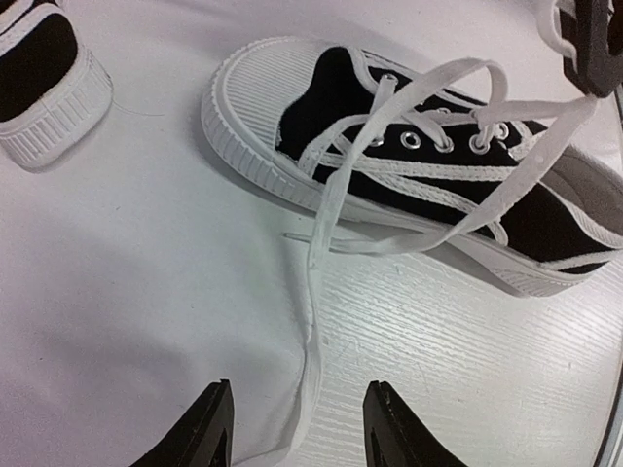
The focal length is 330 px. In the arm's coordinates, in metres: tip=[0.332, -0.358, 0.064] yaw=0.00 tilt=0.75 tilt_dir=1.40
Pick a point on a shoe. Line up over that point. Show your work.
Shoe: pixel (56, 89)
Spot straight below the gripper: (285, 370)
Offset right in the picture ≈ -0.117 m
Offset up in the picture ≈ 0.120 m
Picture right, in the arm's axes = (cos(yaw), sin(yaw)) = (cos(0.00), sin(0.00)) = (1.000, 0.000)
Picture up, in the arm's axes = (-sin(yaw), cos(yaw)) = (0.000, 1.000)
Move = offset right * picture right + offset up * picture up = -0.117 * (1.000, 0.000) + 0.120 * (0.000, 1.000) = (-0.117, 0.120) m
New position = tip + move = (0.332, -0.358) + (-0.117, 0.120) = (0.215, -0.238) m
Length of the move = sqrt((-0.117)^2 + 0.120^2) = 0.168 m
Lined up to begin with (within 0.02 m)? 0.168 >= 0.02, so no
